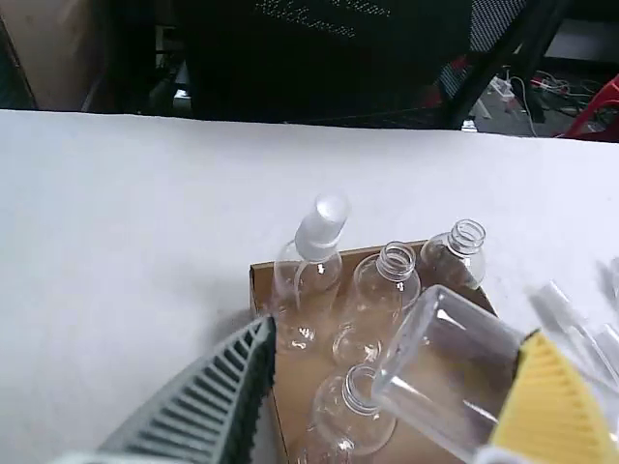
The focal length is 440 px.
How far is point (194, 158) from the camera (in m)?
0.455
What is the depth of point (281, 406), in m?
0.289
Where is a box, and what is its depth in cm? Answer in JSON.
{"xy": [291, 398], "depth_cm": 29.4}
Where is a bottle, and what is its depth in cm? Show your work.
Location: (308, 265)
Opposite edges: (273, 268), (341, 276)
Size in pixels = √((341 − 273)² + (276 − 268)²) = 68 px
True size ≈ 4.2 cm
Depth = focal length × true size / size in pixels = 440 × 4.2 / 68 = 27.2 cm
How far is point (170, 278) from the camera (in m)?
0.356
